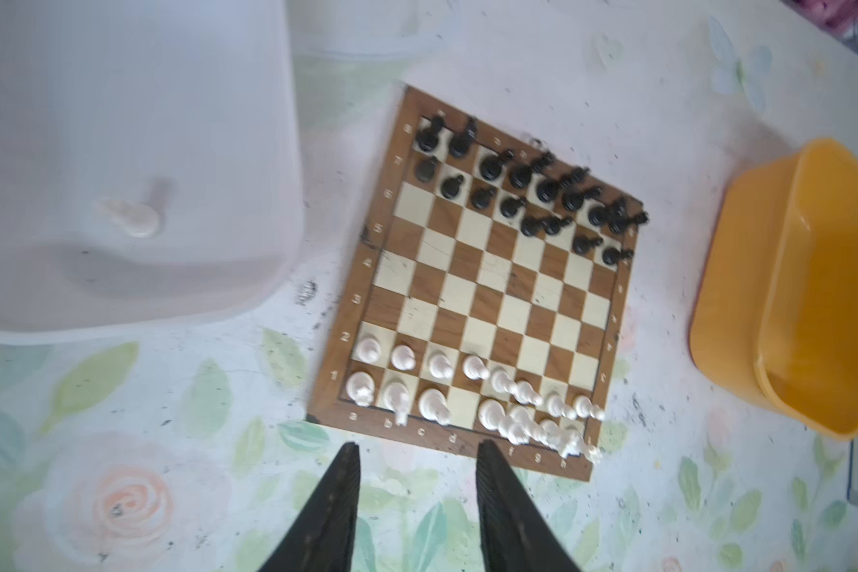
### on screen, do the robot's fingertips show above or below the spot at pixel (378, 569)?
Above

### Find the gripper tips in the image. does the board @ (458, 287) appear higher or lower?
Higher

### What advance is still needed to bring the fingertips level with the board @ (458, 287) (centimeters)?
Approximately 15.9 cm

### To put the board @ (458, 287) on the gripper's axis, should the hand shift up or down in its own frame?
Down

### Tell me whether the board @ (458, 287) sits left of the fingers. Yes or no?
No

